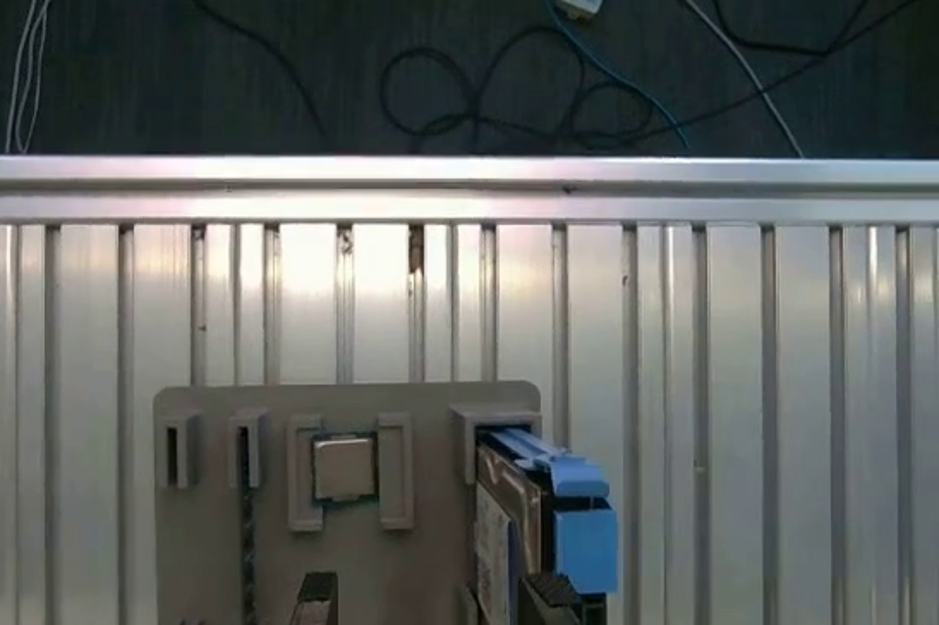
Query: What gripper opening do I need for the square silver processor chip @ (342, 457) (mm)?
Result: approx. 31 mm
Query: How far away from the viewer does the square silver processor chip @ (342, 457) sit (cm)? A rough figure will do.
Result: approx. 36 cm
